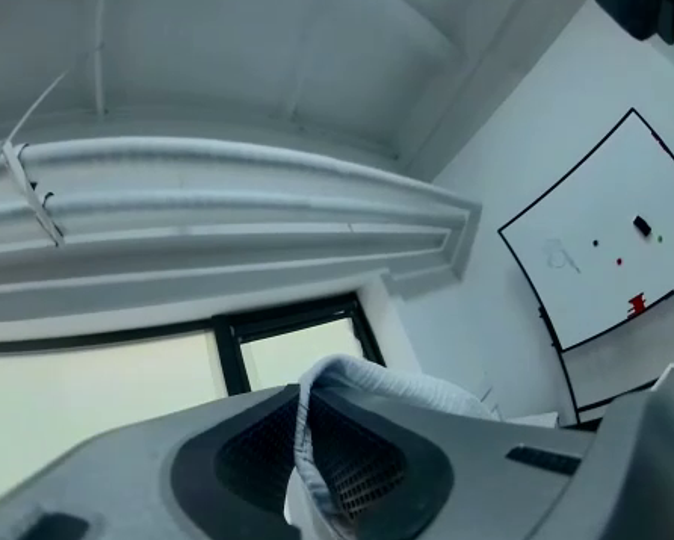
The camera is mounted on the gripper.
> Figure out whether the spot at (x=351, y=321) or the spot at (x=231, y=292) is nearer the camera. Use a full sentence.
Of the spot at (x=231, y=292) and the spot at (x=351, y=321), the lower depth value goes to the spot at (x=231, y=292).
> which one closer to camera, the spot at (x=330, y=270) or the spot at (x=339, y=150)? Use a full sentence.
Weighing the spot at (x=330, y=270) against the spot at (x=339, y=150) for camera distance, the nearer is the spot at (x=330, y=270).
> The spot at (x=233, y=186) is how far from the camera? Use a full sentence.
In camera coordinates, the spot at (x=233, y=186) has a depth of 2.4 ft.
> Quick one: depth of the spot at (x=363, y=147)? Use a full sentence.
The estimated depth of the spot at (x=363, y=147) from the camera is 7.1 ft.
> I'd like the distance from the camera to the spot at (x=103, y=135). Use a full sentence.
The camera sees the spot at (x=103, y=135) at a depth of 2.5 ft.
